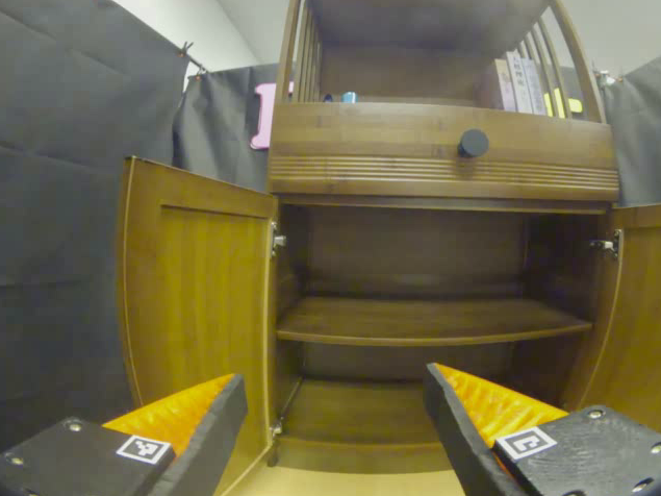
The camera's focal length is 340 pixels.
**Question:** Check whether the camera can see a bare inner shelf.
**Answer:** yes

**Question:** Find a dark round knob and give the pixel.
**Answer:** 474,143

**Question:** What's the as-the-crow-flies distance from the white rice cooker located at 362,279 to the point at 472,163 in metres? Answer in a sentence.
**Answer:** I can't tell, because I don't see any white rice cooker.

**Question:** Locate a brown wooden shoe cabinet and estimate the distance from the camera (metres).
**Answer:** 385,163, 0.158 metres

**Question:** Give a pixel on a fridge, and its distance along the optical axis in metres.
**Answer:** There isn't a fridge in this view.

